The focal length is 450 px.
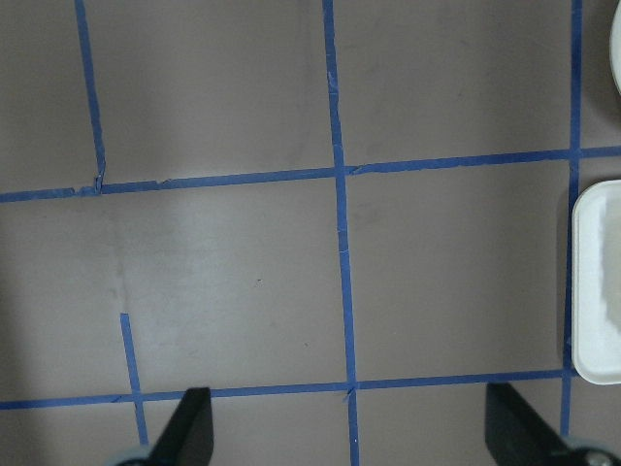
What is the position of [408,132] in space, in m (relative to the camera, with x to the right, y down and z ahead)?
(0.096, -0.101, 0.455)

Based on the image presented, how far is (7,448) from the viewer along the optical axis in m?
0.534

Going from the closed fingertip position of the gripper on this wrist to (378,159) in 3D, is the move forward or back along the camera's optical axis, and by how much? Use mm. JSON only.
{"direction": "forward", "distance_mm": 301}

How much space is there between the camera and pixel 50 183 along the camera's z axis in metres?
0.471

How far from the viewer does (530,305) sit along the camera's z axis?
48.6 cm

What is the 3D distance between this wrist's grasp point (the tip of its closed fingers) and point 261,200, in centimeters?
33.1

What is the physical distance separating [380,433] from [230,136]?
1.218 feet

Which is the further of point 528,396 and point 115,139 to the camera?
point 528,396

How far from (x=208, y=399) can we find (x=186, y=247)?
35.7 cm

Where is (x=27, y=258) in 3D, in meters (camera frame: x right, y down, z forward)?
(-0.309, 0.028, 0.487)

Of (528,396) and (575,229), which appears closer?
(575,229)

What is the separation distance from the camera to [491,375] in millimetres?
502

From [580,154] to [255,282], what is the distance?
0.360 metres

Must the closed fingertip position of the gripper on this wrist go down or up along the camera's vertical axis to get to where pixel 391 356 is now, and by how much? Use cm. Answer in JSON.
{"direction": "down", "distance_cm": 7.9}

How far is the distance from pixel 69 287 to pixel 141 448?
0.207 metres

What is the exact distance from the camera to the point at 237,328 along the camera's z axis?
19.62 inches

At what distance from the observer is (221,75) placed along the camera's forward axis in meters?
0.449

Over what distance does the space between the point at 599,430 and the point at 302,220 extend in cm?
41.5

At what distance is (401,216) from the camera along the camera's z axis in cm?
47.1

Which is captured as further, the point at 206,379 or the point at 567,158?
the point at 206,379

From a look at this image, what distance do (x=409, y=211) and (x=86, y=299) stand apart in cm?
36.3

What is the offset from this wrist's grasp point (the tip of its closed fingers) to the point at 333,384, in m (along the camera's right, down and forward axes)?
(0.012, 0.113, 0.348)

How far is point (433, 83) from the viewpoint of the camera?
1.464ft

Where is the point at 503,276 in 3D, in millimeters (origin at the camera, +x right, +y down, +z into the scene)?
(203, 46, 480)

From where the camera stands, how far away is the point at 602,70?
0.440 m
